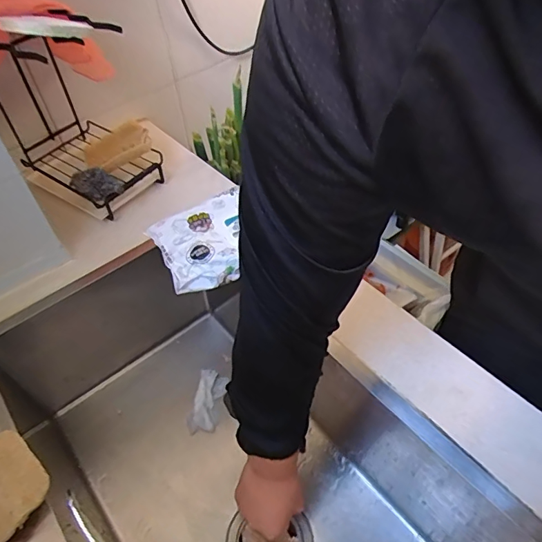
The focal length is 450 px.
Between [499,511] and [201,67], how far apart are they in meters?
0.86

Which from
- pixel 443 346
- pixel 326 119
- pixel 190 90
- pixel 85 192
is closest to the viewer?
pixel 326 119

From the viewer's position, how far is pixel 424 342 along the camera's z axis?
0.51 meters

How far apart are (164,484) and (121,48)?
71.7cm

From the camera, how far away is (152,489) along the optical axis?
62.2cm

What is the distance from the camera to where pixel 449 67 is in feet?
0.58

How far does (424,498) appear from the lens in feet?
1.70

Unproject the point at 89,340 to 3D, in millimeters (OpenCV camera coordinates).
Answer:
(-271, 104, 661)

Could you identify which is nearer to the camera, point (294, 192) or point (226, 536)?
point (294, 192)

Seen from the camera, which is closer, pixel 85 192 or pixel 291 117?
pixel 291 117

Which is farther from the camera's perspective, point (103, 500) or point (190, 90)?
point (190, 90)

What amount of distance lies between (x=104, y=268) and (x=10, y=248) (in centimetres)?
11.8

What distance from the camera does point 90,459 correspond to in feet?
2.10

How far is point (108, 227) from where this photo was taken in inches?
26.59

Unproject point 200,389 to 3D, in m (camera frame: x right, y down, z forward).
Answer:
(-0.111, 0.186, 0.701)

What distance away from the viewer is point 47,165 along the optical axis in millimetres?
744

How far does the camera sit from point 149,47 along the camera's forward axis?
2.685ft

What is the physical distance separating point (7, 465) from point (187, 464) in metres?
0.28

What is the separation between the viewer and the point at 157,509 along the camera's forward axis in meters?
0.60

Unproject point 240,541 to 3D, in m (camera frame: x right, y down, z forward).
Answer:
(-0.040, 0.353, 0.586)

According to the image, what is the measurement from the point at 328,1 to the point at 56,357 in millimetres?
607

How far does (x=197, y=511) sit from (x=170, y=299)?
315mm

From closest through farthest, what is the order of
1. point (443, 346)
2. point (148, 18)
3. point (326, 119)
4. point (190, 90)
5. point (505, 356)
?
point (326, 119) → point (443, 346) → point (505, 356) → point (148, 18) → point (190, 90)
